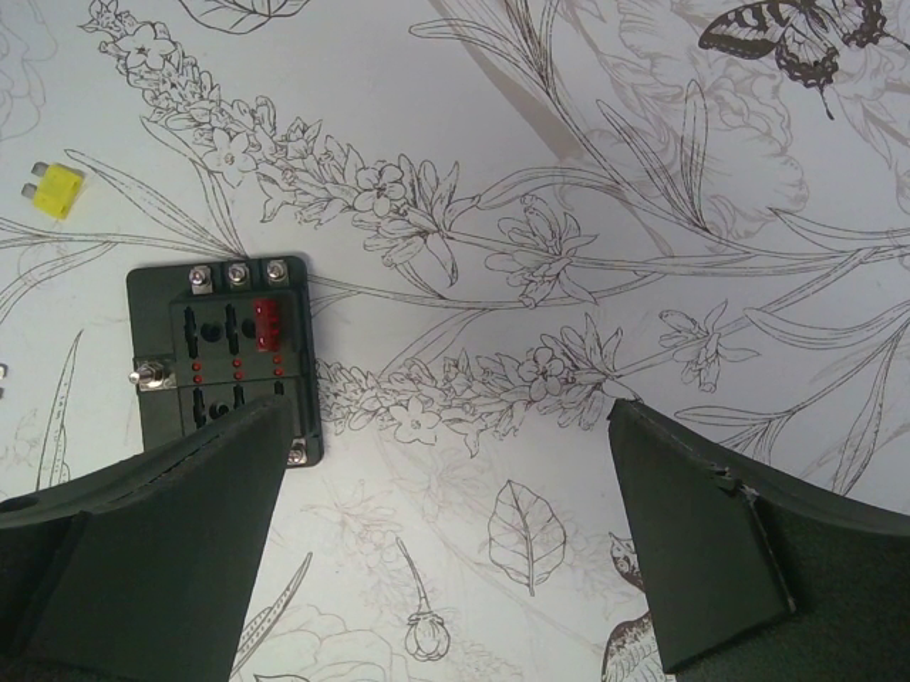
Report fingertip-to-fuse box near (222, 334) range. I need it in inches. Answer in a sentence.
The fingertips are 4.1 in from the fuse box near (222, 334).

